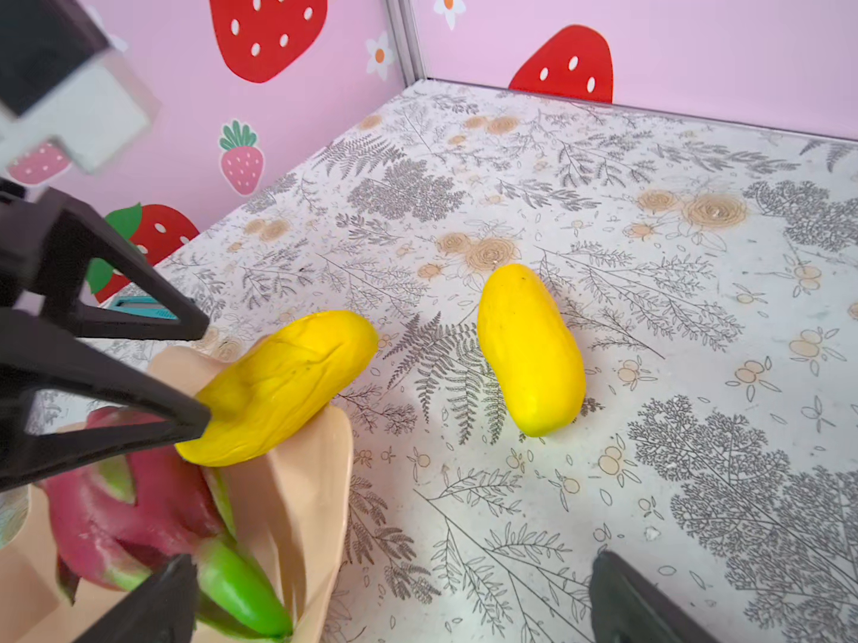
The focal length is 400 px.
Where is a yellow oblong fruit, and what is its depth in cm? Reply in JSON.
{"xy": [529, 347], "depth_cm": 23.3}
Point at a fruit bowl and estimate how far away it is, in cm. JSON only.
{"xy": [0, 620], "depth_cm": 23.0}
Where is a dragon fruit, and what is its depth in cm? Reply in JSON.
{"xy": [135, 508], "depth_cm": 20.6}
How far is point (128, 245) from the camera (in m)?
0.17
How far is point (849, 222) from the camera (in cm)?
27.4
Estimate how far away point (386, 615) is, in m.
0.22
